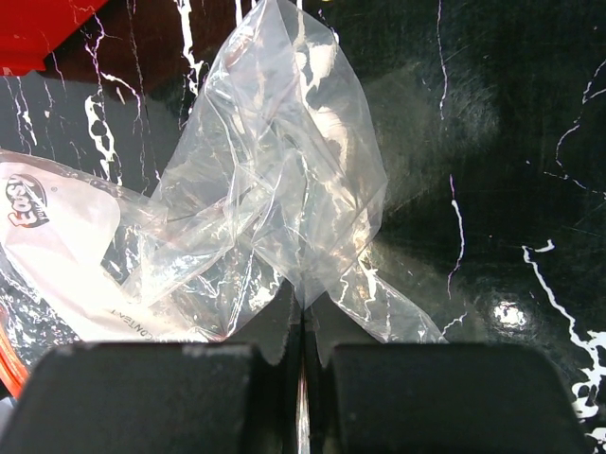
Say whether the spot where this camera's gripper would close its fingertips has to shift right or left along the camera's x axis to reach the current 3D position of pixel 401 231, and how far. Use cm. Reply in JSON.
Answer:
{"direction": "right", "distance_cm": 4.4}

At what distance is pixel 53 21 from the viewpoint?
0.691ft

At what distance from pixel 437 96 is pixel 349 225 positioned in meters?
0.068

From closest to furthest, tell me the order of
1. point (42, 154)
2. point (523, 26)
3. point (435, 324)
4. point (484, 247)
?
1. point (523, 26)
2. point (484, 247)
3. point (435, 324)
4. point (42, 154)

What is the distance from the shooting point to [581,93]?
0.121 m

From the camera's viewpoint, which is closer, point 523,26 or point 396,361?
point 396,361

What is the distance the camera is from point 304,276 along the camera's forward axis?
0.135 meters

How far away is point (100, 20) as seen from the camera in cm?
22.2

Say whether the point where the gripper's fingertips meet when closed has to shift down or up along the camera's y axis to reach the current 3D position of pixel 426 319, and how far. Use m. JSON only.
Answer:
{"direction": "down", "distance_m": 0.022}

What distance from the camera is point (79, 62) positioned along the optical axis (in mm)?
243

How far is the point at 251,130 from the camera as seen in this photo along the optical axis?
0.194 metres

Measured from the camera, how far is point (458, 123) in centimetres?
14.2

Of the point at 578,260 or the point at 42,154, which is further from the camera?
the point at 42,154

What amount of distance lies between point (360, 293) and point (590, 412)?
104 millimetres

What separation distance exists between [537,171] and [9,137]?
388 mm

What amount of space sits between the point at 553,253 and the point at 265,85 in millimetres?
145

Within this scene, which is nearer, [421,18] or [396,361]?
[396,361]

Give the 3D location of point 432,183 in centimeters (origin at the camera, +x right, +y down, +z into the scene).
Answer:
(5.2, -2.0, 15.3)

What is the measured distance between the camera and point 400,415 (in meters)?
0.030

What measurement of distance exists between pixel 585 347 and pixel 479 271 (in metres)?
0.047

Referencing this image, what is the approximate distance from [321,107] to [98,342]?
6.05 inches

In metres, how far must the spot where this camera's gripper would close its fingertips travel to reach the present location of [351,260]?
0.042

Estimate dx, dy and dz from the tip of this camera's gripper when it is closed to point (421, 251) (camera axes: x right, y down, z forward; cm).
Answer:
(5.3, -1.0, 1.5)

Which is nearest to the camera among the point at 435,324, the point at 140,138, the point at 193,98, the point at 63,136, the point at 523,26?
the point at 523,26

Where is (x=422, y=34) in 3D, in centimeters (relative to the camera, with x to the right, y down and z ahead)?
(4.4, -7.5, 14.0)

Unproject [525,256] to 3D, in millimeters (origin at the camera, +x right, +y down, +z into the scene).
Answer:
(85, 10, 144)

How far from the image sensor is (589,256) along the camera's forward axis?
0.133 metres
